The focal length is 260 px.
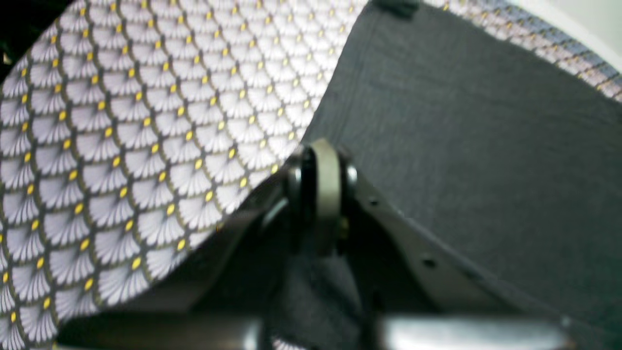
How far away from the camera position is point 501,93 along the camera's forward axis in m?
0.32

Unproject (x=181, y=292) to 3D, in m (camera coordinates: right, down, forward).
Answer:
(-0.026, 0.023, 0.051)

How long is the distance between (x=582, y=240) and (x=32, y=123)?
500mm

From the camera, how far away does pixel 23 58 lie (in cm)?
22.2

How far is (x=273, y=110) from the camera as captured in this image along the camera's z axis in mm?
255

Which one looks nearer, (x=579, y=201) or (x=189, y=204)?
(x=189, y=204)

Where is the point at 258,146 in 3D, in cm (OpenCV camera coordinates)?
(-5.1, -2.8, 23.5)

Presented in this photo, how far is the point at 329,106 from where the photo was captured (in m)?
0.27

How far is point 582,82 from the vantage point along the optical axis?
36.4cm

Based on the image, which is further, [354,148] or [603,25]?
[603,25]

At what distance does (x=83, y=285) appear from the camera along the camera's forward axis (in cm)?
17.1

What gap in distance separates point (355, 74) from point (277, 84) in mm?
88

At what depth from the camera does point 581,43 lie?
40.5 centimetres

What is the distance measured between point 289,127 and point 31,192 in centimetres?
19.9

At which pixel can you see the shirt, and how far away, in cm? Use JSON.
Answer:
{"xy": [476, 145], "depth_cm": 28.0}

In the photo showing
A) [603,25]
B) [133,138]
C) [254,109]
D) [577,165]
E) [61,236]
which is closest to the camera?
[61,236]

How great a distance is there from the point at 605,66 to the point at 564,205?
0.971ft

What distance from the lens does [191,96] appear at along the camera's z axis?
9.47 inches
